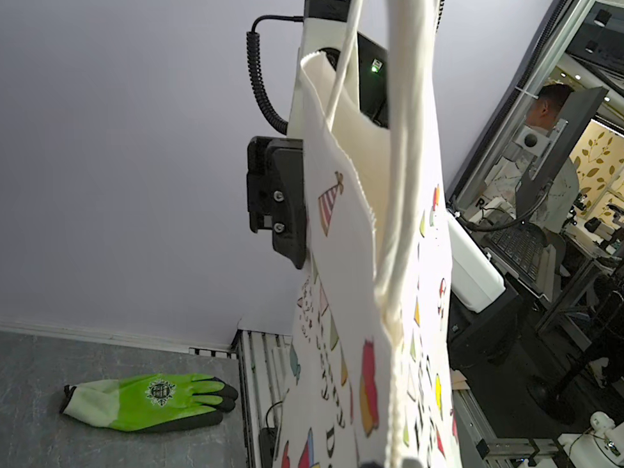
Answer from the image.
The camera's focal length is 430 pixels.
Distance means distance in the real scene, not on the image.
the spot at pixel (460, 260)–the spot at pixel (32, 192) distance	582 mm.
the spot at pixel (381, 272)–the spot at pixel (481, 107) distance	737 mm.
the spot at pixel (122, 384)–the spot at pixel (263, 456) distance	234 mm.
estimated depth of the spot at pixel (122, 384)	684 mm.
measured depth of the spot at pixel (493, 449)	876 mm.
